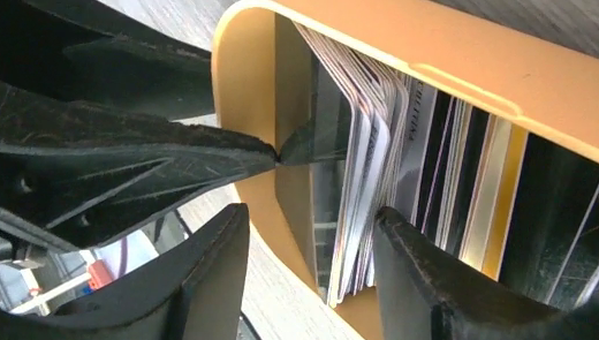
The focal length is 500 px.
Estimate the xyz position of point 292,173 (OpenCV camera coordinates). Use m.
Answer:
(-0.002, 0.001, 0.179)

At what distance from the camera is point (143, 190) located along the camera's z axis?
0.181 m

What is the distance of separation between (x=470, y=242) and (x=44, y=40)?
0.143m

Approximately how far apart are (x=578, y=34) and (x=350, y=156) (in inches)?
2.54

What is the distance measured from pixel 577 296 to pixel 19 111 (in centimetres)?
14.9

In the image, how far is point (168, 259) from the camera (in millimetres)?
100

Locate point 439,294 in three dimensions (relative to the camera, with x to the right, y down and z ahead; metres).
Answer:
(0.022, 0.020, 0.079)

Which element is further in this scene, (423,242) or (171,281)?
(423,242)

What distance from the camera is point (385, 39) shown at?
0.108m

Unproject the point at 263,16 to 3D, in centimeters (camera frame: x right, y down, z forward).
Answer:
(-1.1, -4.7, 15.2)

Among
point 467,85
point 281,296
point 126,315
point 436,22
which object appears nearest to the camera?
point 126,315

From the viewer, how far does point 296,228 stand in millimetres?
187

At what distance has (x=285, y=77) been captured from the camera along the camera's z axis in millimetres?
167

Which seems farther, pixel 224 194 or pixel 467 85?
pixel 224 194

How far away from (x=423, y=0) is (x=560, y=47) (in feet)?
0.127

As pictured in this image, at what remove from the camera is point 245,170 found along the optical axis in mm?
178

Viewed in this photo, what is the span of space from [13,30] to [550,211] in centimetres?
16.2

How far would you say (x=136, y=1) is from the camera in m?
0.311

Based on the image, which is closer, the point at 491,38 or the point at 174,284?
the point at 174,284

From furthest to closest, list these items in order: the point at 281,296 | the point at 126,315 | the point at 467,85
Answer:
the point at 281,296
the point at 467,85
the point at 126,315

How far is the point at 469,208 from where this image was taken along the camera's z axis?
0.132 m

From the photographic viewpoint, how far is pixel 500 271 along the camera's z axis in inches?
5.23

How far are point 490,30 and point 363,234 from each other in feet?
0.234
